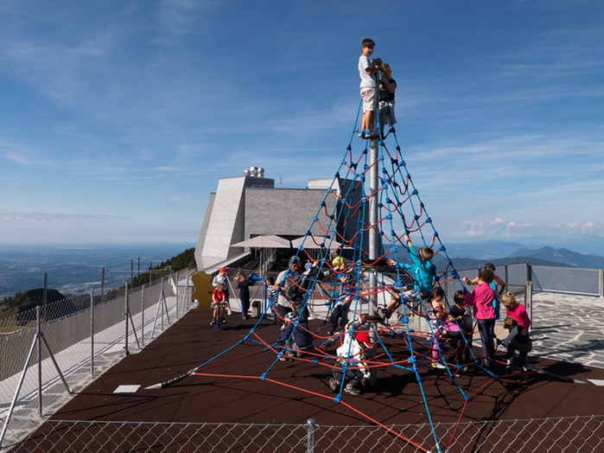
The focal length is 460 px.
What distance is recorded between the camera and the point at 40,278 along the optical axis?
22.5 ft

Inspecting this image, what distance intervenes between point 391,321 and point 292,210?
634 inches

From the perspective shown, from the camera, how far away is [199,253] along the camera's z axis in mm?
30512

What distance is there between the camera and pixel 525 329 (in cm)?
724

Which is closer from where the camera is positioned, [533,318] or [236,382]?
[236,382]

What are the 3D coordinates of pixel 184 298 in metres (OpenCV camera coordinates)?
(-3.83, 2.36, 14.92)

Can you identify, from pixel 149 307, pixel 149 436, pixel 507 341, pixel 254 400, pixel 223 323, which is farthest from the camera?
pixel 149 307

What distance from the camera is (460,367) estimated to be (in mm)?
7231

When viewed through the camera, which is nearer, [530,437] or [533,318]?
[530,437]

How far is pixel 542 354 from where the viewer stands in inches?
349

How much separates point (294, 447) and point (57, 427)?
280cm

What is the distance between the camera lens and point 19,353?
7.11 m

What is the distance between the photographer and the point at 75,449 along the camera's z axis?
4740 mm

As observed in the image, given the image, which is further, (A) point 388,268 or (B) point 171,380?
(A) point 388,268

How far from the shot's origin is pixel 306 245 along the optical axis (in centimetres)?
1994

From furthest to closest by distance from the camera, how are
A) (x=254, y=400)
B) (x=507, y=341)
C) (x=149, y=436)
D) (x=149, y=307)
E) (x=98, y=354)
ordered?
(x=149, y=307)
(x=98, y=354)
(x=507, y=341)
(x=254, y=400)
(x=149, y=436)

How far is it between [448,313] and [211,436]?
173 inches

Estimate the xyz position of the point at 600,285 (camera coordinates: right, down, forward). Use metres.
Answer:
(11.02, 2.19, 16.71)

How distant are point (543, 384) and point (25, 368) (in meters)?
7.15

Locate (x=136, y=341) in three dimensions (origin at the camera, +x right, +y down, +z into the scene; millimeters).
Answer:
(-3512, 2428, 9686)

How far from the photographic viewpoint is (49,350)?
588 cm

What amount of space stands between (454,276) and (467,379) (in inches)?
78.2

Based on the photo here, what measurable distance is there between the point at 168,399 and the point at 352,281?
219 inches
